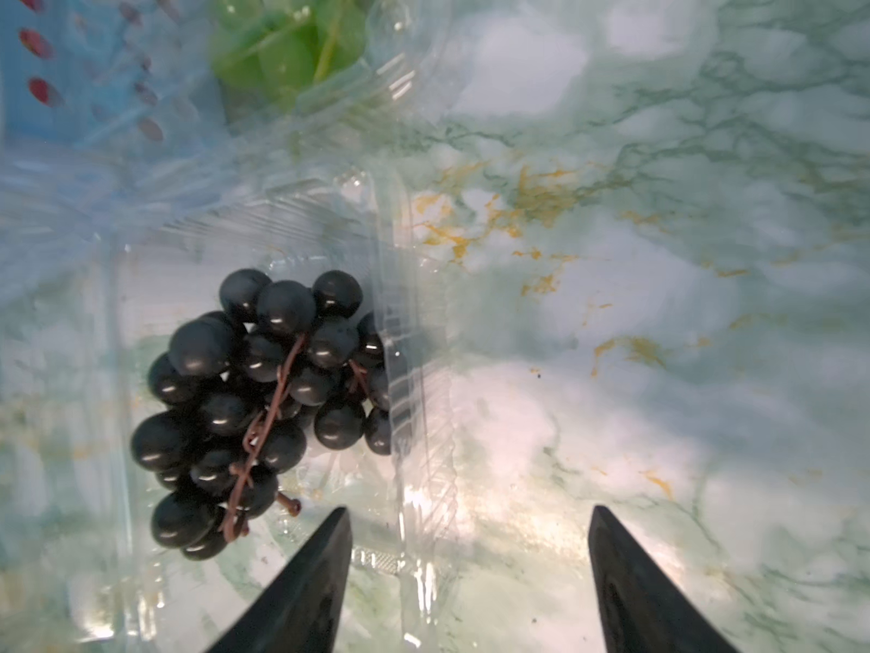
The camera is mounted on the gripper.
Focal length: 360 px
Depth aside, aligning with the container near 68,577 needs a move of 0.293 metres left and 0.192 metres down.
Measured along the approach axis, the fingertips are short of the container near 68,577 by 0.098 metres.
